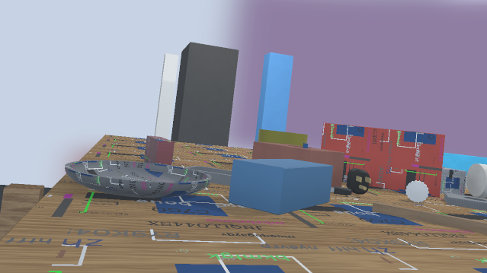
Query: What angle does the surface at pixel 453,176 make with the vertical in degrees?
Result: 0°
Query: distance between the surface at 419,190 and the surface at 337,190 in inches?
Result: 4.4 inches
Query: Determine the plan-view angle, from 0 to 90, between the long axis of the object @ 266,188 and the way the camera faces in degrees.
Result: 33°
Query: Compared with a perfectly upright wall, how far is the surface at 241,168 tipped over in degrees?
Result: 0°
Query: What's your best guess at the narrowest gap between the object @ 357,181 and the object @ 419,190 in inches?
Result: 1.9 inches
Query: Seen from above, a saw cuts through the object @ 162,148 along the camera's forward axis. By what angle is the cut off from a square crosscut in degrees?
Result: 68°
